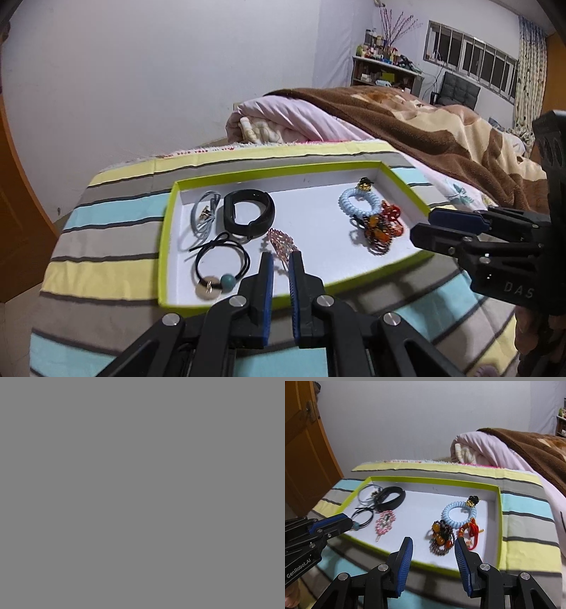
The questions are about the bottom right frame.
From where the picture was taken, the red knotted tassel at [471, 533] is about 17.7 cm away.
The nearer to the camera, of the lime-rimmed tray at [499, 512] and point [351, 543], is the lime-rimmed tray at [499, 512].
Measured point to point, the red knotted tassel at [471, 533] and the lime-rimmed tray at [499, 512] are 5.1 cm apart.
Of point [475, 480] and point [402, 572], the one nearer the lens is point [402, 572].
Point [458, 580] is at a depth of 13.7 cm.
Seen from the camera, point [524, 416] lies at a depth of 108.0 cm.
